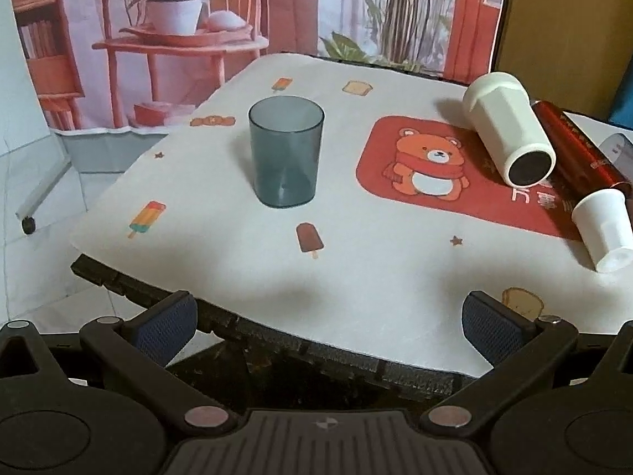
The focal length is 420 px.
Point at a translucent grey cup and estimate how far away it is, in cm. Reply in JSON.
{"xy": [284, 125], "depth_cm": 37.0}
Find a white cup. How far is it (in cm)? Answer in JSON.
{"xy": [600, 215], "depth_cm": 34.4}
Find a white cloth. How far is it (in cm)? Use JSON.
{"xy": [388, 282], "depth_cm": 34.3}
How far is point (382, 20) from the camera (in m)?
0.80
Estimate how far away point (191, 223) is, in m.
0.38
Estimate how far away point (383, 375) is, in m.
0.28
